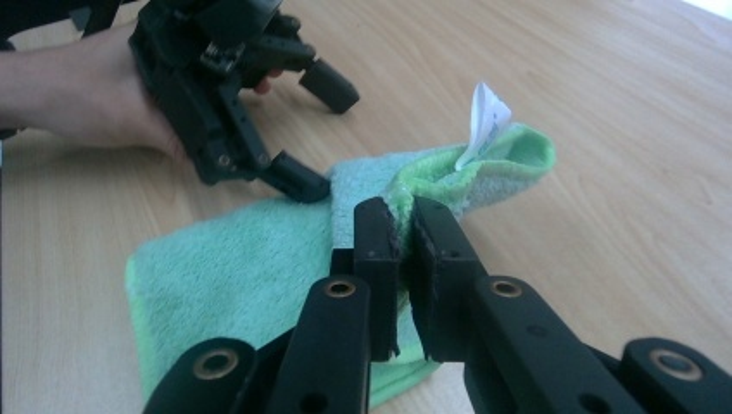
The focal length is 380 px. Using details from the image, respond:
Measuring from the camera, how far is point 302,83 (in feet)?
0.878

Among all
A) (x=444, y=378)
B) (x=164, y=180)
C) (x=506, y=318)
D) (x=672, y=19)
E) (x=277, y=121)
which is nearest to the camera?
(x=506, y=318)

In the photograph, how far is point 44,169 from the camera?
0.266 metres

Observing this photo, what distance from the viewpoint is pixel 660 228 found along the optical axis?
0.716 feet

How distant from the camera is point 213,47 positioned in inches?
7.39

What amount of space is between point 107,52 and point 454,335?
0.232 m

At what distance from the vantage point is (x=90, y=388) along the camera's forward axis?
17.9 cm

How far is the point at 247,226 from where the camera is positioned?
0.213 m

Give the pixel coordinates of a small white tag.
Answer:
(485, 118)

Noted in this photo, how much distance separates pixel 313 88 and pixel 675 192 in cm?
24.7

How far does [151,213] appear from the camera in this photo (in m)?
0.240

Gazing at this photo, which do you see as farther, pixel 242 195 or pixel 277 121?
pixel 277 121

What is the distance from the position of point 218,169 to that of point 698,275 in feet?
0.846

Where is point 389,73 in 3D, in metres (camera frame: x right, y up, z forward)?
(0.020, 0.112, 0.315)

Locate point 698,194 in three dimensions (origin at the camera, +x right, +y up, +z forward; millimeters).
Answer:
(207, 8, 232)

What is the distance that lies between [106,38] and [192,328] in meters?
0.164

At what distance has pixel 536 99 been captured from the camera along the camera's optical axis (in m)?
0.289

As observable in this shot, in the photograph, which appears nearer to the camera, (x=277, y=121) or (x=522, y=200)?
(x=522, y=200)
